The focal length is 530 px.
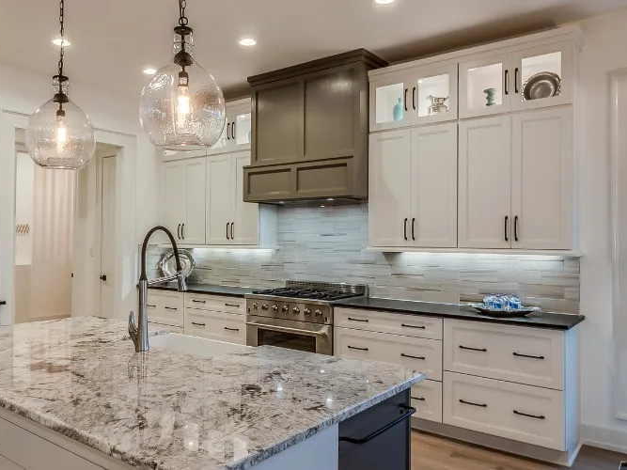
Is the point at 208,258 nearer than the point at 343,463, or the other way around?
the point at 343,463

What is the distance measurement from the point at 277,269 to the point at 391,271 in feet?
3.72

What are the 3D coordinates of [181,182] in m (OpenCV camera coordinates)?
(-1.34, -0.53, 5.25)

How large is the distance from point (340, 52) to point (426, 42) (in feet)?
2.00

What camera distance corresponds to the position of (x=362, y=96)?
159 inches

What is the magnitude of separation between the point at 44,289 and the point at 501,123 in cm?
595

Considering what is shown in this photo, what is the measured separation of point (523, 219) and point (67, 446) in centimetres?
297

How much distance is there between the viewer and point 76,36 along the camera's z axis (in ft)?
11.7

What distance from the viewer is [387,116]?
411 cm

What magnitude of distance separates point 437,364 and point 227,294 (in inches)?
73.1

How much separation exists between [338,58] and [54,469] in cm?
341

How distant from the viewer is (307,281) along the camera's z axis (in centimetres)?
473

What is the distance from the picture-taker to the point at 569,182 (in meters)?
3.36

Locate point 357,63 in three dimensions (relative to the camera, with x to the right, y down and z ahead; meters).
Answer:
(0.31, -1.27, 4.00)

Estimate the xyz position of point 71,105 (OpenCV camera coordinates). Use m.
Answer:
(-1.14, -0.61, 2.39)

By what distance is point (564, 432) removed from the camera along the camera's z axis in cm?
319

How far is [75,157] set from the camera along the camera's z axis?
239 cm

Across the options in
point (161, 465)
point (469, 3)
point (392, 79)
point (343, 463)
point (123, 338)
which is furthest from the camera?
point (392, 79)

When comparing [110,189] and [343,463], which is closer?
[343,463]

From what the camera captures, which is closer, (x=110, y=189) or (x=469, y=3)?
(x=469, y=3)

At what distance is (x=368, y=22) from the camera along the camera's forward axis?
137 inches

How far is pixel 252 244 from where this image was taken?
477 centimetres

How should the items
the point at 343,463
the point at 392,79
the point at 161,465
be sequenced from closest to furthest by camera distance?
1. the point at 161,465
2. the point at 343,463
3. the point at 392,79
